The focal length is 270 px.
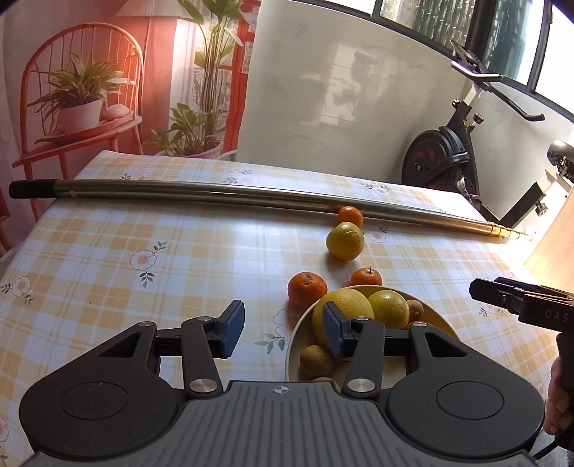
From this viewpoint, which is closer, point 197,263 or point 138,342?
point 138,342

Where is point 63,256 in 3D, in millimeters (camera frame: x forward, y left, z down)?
(244, 263, 16)

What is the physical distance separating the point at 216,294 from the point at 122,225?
16.7 centimetres

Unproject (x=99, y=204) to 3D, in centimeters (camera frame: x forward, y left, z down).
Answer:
(32.4, 26.6, -5.6)

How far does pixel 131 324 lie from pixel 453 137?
54.78 inches

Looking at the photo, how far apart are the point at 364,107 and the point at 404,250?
125.1cm

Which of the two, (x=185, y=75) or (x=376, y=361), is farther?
(x=185, y=75)

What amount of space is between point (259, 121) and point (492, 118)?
1.30 metres

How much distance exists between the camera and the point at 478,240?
0.45 metres

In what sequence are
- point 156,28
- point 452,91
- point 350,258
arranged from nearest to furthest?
point 350,258 → point 156,28 → point 452,91

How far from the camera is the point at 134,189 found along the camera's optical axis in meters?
0.34

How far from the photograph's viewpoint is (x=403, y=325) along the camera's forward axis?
0.750ft

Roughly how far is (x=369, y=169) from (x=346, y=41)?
806mm

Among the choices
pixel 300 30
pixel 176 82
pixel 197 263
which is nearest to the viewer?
pixel 197 263

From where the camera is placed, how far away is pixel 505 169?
0.96 meters

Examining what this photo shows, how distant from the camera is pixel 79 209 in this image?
1.006 ft

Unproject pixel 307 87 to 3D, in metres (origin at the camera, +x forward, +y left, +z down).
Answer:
(1.218, -0.131, -0.804)

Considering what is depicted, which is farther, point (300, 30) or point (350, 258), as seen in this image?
point (300, 30)

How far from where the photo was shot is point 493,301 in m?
0.17

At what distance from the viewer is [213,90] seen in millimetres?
902

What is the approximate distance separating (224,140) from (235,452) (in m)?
1.19

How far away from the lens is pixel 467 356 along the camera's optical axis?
0.06 m

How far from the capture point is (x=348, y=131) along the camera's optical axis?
141.3cm
